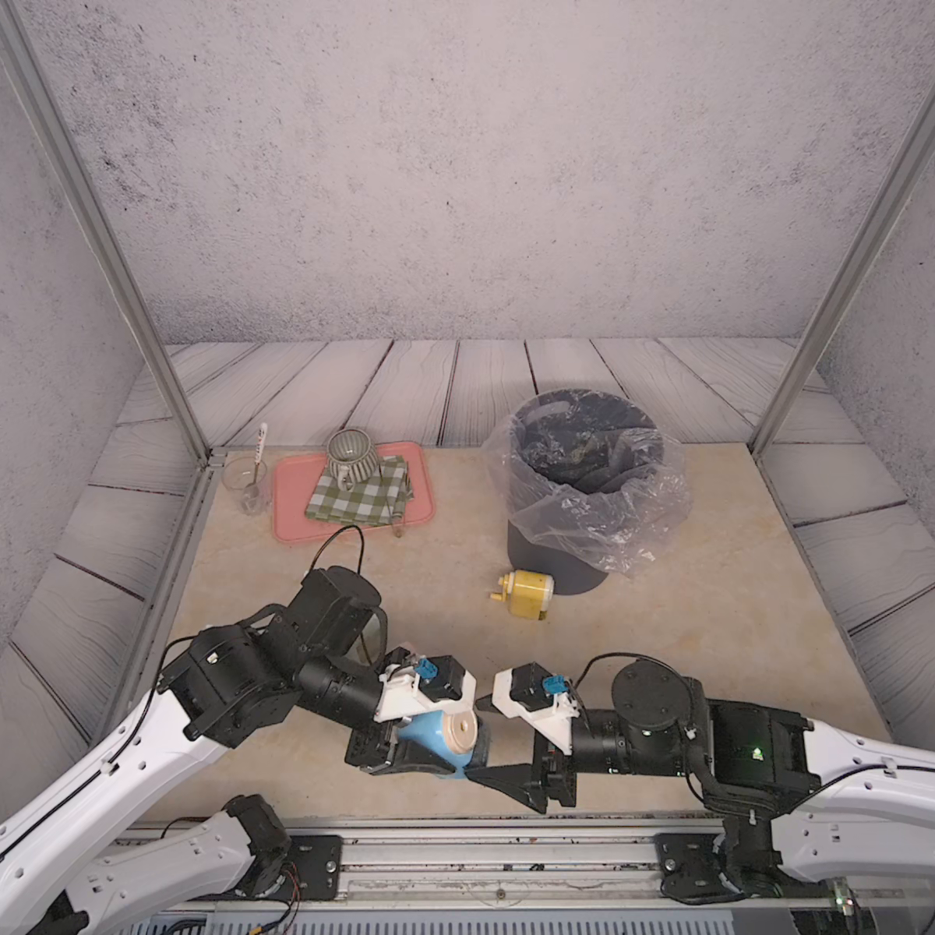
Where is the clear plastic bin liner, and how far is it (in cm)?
(587, 468), 99.1 cm
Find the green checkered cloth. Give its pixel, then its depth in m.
(384, 498), 1.132 m
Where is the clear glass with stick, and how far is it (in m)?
(248, 474), 1.126 m
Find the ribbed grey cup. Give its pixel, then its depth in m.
(353, 461), 1.112 m
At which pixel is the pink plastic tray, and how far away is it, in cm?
(296, 475), 118.8 cm
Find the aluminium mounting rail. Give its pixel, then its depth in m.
(305, 866), 0.742 m
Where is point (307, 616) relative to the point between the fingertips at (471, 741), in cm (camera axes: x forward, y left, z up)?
-10.7, 14.1, 14.9
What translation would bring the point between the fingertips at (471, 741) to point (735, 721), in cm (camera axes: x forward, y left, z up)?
-9.0, -22.3, 5.6
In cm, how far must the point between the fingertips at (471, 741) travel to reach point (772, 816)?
26.7
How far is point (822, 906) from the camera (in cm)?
72.3
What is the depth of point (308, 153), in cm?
84.5
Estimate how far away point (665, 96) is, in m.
0.792
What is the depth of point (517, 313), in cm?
104.7
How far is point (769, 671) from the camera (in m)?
0.922
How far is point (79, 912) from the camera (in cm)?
46.8
